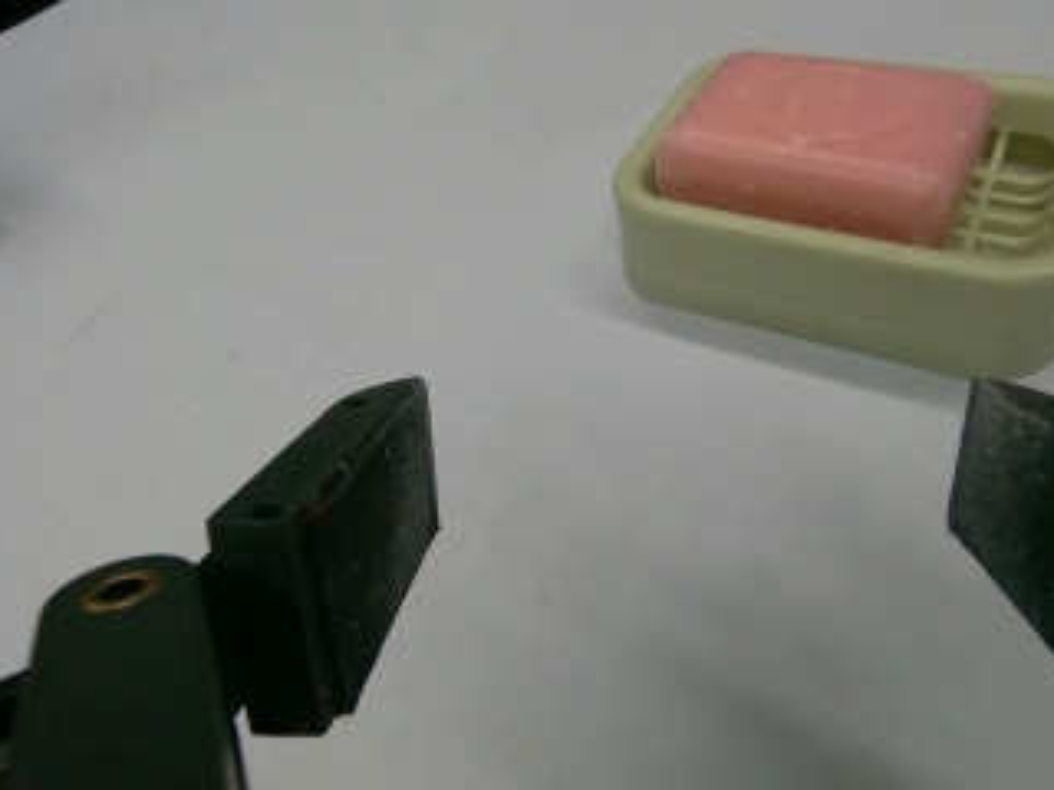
What's the actual width across the pink soap bar? Tell me briefly.
To fit around the pink soap bar, the fingers should spread 7 centimeters.
What's the distance to the pink soap bar from the camera position? Tell me briefly.
The pink soap bar sits 18 centimeters from the camera.
